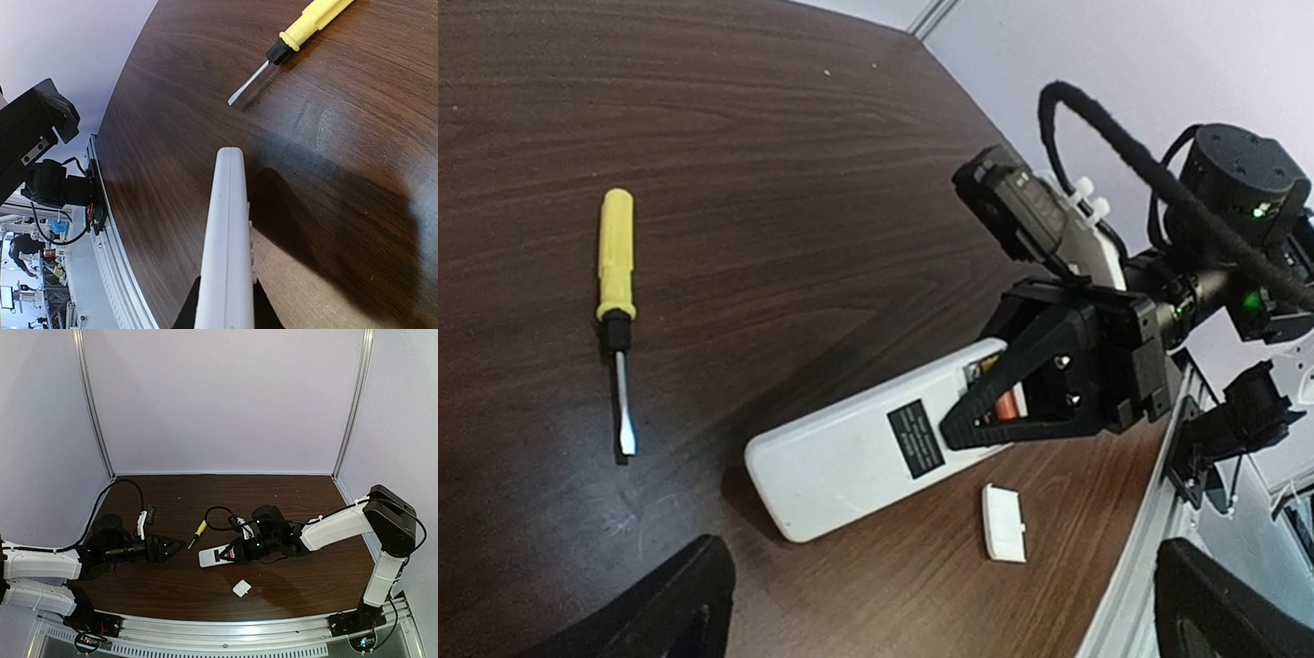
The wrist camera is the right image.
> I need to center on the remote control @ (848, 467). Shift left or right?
Left.
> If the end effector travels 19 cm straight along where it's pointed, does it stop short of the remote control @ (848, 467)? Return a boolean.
False
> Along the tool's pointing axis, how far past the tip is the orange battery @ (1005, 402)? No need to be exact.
Around 14 cm.
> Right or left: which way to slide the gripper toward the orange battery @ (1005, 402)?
Right.
